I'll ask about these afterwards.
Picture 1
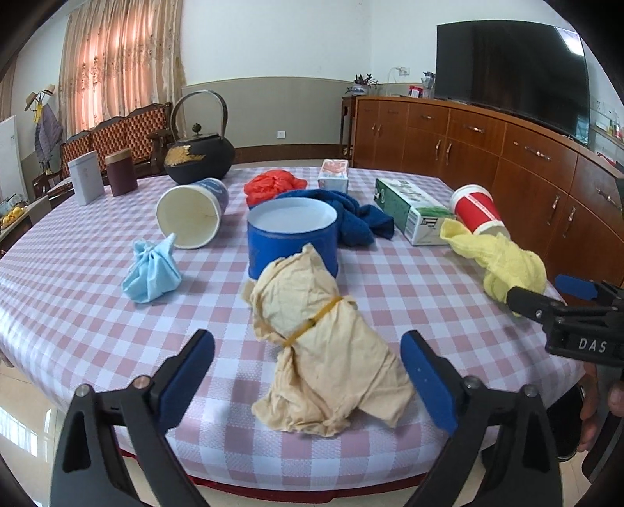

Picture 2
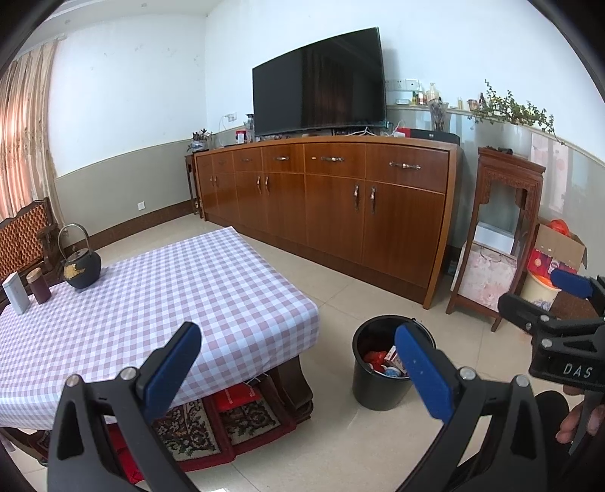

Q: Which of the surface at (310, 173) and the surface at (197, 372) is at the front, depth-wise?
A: The surface at (197, 372).
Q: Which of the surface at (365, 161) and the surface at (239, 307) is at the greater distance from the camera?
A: The surface at (365, 161).
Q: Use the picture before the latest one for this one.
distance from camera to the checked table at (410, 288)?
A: About 18.4 centimeters.
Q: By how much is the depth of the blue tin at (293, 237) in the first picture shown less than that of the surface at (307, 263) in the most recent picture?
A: 129.7 centimeters.
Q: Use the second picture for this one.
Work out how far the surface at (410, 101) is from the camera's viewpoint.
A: About 97.7 centimeters.
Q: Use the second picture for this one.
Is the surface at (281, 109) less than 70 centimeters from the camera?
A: No.
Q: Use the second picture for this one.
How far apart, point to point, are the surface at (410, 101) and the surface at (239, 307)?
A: About 136.5 centimeters.
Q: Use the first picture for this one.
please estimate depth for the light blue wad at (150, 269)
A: About 16.4 centimeters.
